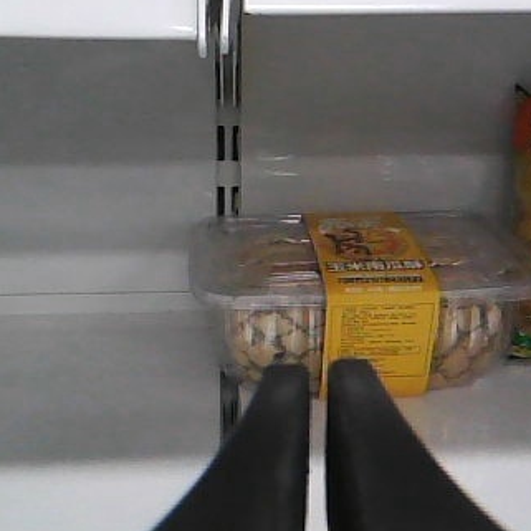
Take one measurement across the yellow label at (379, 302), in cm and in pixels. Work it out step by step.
True size: about 7.1 cm
Endpoints: (326, 308), (438, 297)
Apparent size = sqrt((438 - 326)^2 + (308 - 297)^2) = 113 px
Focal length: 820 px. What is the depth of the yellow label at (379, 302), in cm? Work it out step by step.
Depth = focal length * true size / apparent size = 820 * 7.1 / 113 = 51.5 cm
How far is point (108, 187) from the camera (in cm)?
64.1
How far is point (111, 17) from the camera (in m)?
0.260
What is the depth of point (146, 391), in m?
0.568
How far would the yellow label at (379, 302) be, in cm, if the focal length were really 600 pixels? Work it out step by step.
Depth = focal length * true size / apparent size = 600 * 7.1 / 113 = 37.7 cm
